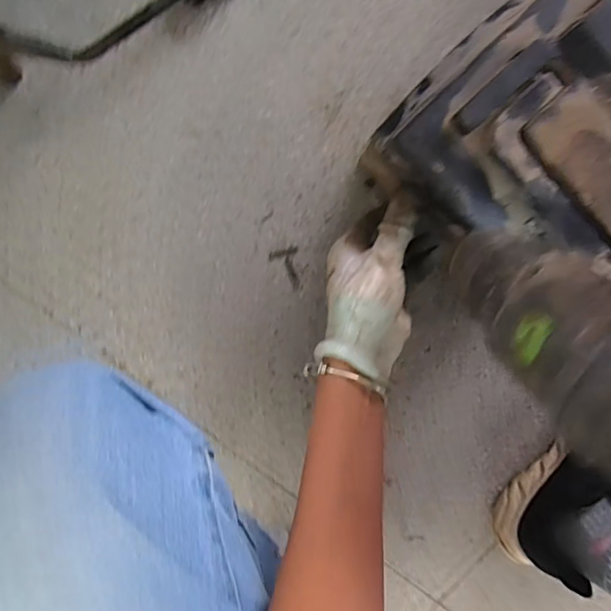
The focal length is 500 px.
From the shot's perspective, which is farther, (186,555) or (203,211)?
(203,211)

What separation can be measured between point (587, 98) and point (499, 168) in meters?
0.056

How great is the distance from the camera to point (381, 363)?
0.315m

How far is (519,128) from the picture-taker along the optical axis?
0.882 ft

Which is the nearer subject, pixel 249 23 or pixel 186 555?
pixel 186 555

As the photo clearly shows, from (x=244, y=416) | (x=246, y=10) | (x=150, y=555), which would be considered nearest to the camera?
(x=150, y=555)

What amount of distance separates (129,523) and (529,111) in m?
0.301

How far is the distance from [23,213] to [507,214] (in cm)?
39.9

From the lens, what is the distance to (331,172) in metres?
0.454

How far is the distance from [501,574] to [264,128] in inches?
19.91

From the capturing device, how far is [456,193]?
0.940 ft

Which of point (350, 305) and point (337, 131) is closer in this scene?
point (350, 305)

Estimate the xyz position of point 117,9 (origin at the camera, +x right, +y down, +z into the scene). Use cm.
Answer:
(-15.9, -25.1, 41.8)

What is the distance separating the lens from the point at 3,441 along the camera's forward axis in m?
0.246

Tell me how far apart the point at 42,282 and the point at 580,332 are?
440 mm

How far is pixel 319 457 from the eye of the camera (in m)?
0.294

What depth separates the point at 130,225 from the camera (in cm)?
45.2

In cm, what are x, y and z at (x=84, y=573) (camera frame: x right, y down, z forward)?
(-10.4, 12.7, 24.2)

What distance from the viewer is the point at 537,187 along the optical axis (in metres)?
0.275

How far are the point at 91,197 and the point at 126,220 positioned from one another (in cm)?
3.5

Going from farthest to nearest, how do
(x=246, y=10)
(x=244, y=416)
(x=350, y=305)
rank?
(x=244, y=416) > (x=246, y=10) > (x=350, y=305)

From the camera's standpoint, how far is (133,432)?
0.272 metres

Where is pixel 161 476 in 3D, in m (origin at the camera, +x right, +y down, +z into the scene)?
(-0.076, 0.091, 0.271)
